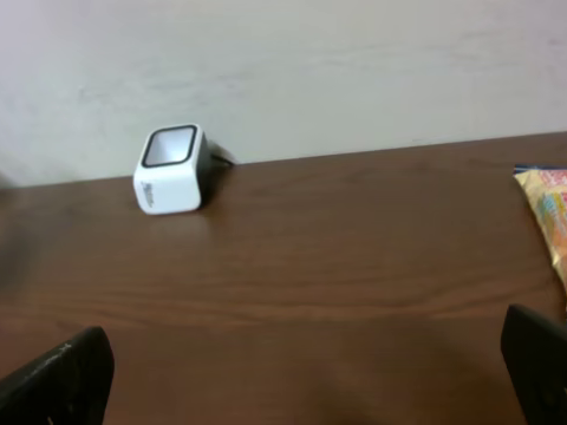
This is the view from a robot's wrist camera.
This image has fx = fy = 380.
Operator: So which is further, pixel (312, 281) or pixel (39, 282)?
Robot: pixel (39, 282)
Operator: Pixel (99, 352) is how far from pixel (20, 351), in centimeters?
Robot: 34.1 centimeters
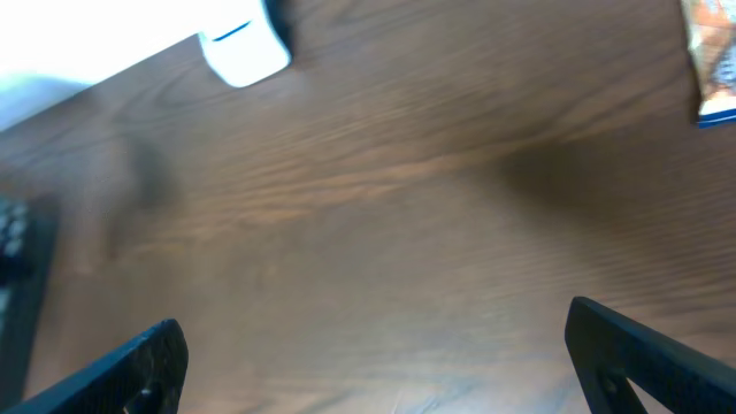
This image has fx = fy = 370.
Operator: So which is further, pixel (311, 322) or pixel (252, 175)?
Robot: pixel (252, 175)
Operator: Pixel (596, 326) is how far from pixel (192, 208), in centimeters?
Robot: 47.8 centimeters
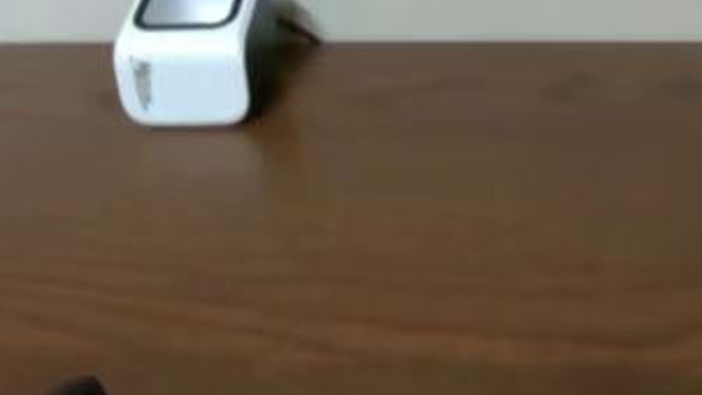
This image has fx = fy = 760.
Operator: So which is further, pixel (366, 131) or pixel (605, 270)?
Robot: pixel (366, 131)
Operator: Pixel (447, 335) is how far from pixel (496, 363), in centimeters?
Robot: 2.7 centimeters
